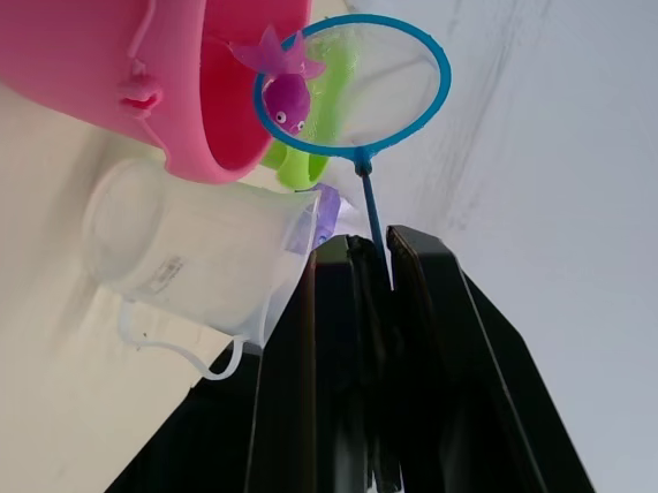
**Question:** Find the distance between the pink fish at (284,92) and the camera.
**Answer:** 0.165 m

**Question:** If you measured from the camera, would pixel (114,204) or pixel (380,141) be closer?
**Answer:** pixel (380,141)

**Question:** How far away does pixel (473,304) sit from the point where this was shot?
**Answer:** 0.066 m

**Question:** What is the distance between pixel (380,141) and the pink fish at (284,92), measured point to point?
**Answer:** 0.040 m

